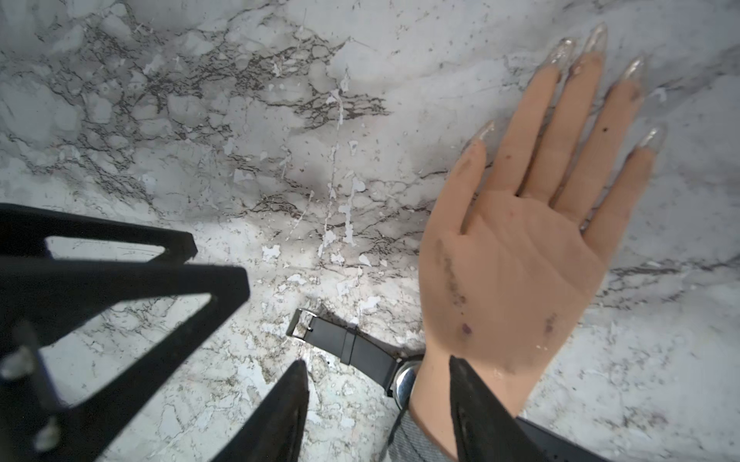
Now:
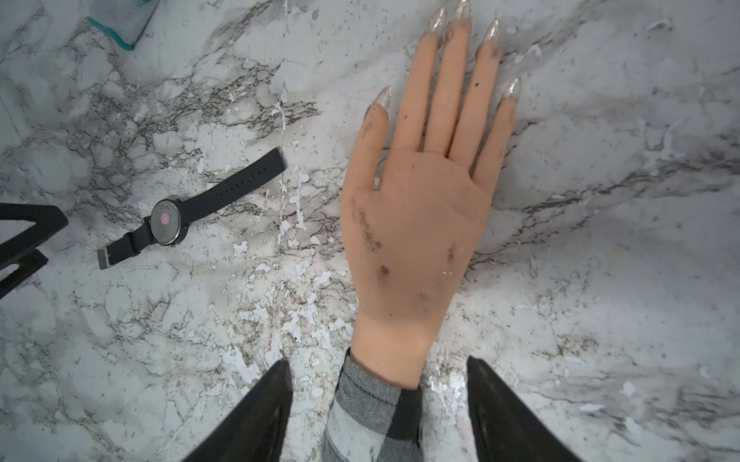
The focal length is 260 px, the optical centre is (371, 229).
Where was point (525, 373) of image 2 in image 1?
[584, 439]
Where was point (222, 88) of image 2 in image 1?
[265, 57]
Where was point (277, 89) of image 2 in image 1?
[337, 74]
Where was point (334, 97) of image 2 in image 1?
[409, 98]
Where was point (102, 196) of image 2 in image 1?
[94, 157]
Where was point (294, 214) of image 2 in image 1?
[342, 225]
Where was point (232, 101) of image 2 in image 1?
[277, 75]
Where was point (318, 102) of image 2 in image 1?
[388, 101]
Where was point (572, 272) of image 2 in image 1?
[654, 345]
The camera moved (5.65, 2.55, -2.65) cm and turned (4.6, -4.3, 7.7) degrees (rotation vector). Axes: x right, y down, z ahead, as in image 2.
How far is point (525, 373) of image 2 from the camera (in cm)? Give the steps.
Same point in image 1: (584, 439)
Lens distortion: small, but non-square pixels can throw off triangulation
Depth ≈ 16.0 cm
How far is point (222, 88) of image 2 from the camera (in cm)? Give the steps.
Same point in image 1: (265, 57)
Lens distortion: small, but non-square pixels can throw off triangulation
Depth ≈ 23.5 cm
